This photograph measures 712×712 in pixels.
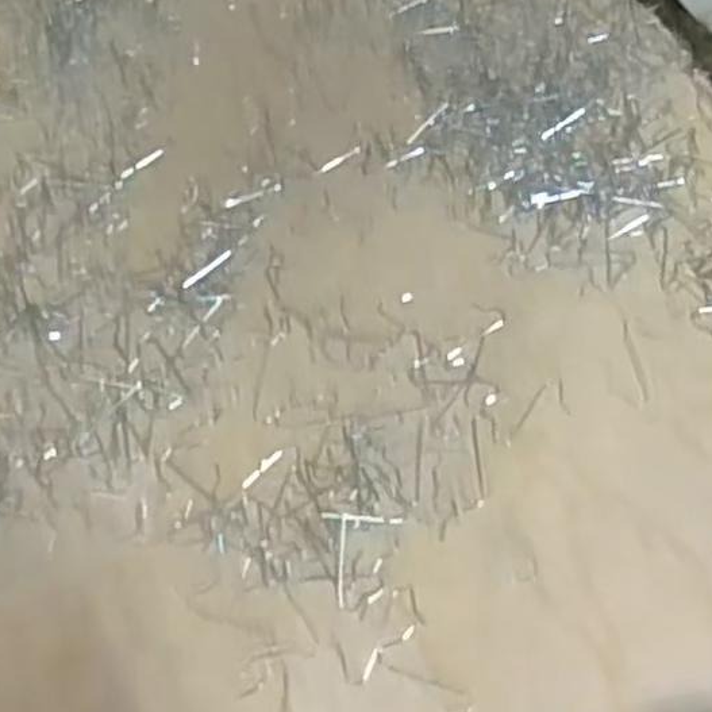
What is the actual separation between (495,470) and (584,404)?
0.046 meters

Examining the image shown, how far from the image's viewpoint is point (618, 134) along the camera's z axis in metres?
0.434

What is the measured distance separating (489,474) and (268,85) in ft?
0.713

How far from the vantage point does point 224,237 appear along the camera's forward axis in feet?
1.367

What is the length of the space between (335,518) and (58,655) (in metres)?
0.101

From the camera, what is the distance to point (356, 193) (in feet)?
1.397

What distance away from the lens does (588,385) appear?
1.250 ft

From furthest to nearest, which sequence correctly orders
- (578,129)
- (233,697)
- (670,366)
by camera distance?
(578,129)
(670,366)
(233,697)

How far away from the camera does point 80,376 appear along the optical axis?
392 mm

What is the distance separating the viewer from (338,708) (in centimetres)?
33.7

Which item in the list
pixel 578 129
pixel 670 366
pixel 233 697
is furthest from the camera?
pixel 578 129

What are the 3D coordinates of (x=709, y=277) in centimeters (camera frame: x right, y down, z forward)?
(15.4, -3.4, 39.9)

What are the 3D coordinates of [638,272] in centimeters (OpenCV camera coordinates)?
(12.3, -3.7, 40.2)

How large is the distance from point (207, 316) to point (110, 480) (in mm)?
74

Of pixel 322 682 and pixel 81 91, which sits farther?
pixel 81 91

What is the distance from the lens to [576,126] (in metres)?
0.435

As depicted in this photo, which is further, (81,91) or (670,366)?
(81,91)

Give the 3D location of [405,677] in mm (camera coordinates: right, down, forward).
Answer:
(18, 107, 341)

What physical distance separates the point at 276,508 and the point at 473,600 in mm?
79

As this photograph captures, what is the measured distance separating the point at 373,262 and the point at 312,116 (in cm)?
8.7

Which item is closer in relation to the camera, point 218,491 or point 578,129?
point 218,491

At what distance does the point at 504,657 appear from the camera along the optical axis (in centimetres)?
34.0

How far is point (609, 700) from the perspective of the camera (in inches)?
13.03
